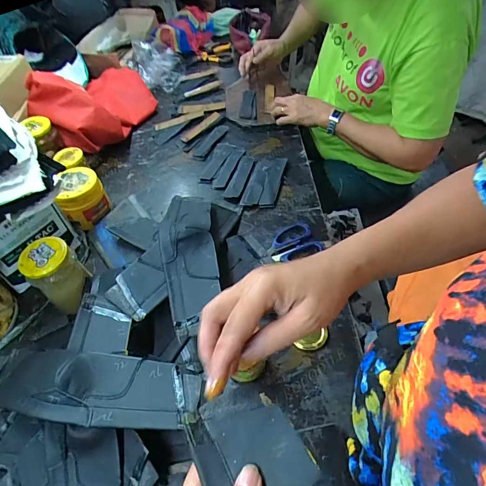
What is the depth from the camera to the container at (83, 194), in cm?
72.7
